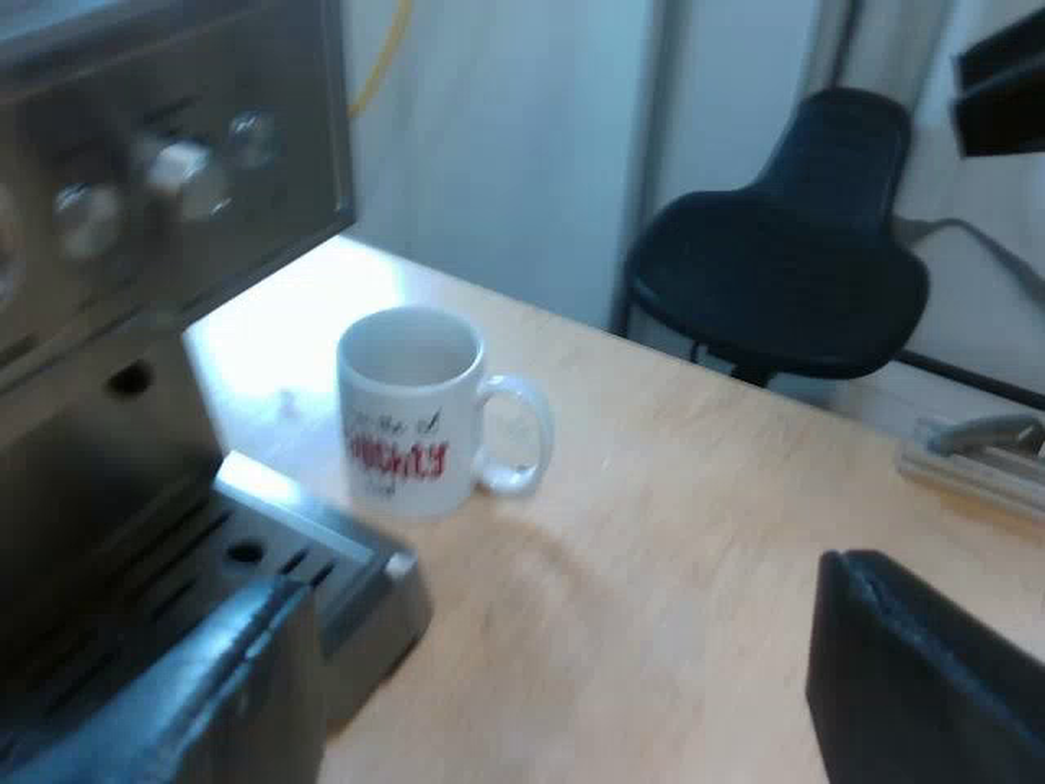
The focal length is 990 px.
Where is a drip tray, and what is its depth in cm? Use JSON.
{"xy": [103, 621], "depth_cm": 42.7}
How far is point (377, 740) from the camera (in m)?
0.454
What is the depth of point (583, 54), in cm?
127.3
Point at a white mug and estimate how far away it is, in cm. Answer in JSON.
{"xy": [418, 400], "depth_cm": 50.4}
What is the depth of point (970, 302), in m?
1.374
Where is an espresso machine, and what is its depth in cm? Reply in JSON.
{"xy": [147, 628], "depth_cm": 42.6}
